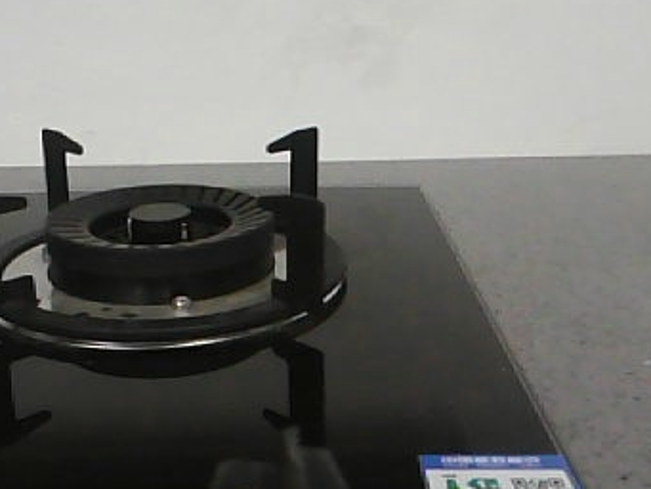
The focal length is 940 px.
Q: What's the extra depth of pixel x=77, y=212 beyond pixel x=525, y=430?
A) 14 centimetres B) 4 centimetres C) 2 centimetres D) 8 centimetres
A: A
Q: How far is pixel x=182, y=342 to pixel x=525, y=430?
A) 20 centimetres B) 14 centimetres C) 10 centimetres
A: B
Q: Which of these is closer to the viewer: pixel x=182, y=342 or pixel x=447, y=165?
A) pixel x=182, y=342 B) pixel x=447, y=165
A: A
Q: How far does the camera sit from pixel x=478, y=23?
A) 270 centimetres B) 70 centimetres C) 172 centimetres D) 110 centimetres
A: B
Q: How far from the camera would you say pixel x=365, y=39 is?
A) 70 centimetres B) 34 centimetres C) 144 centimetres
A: A
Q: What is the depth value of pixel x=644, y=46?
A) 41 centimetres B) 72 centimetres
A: B
